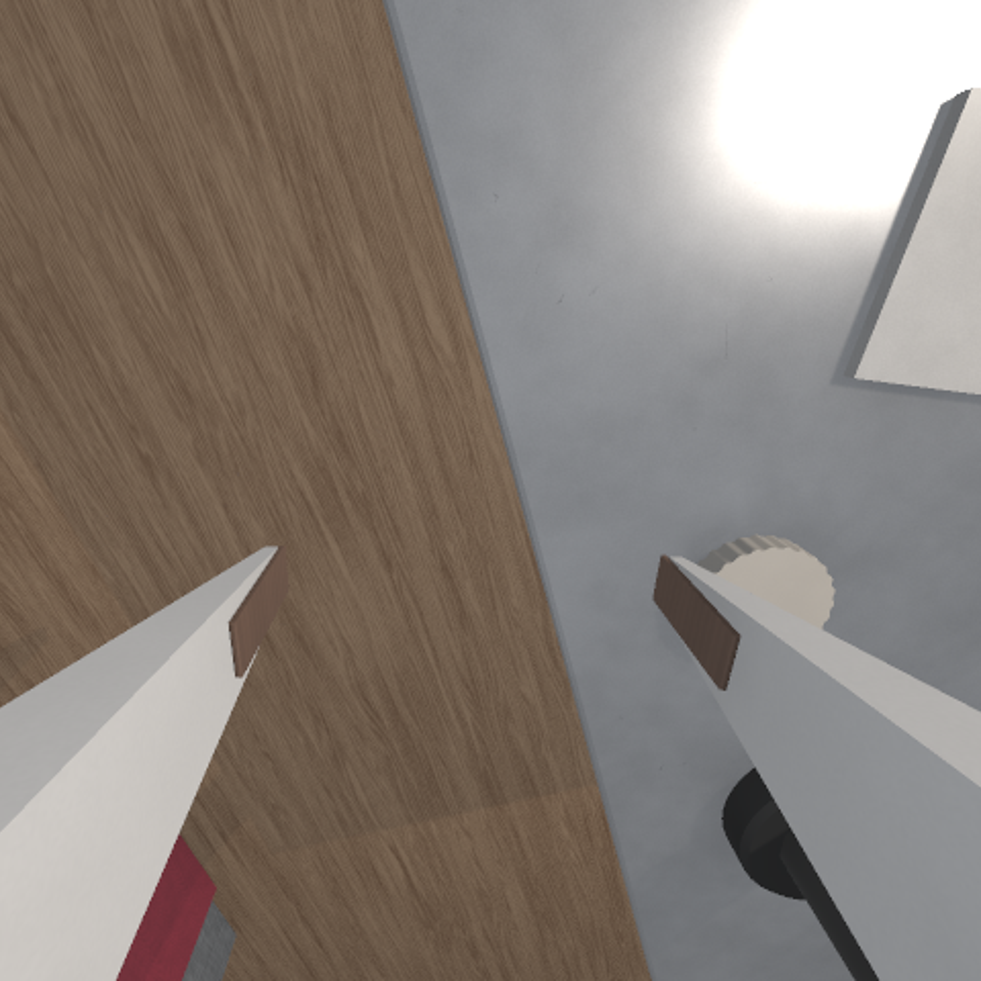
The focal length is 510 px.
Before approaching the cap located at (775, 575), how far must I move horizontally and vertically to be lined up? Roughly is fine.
0.13 m to the right and 0.04 m down.
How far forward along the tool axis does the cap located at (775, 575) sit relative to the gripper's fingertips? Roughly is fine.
About 0.07 m.
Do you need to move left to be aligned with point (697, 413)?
Nope.
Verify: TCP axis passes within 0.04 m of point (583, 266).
Nope.
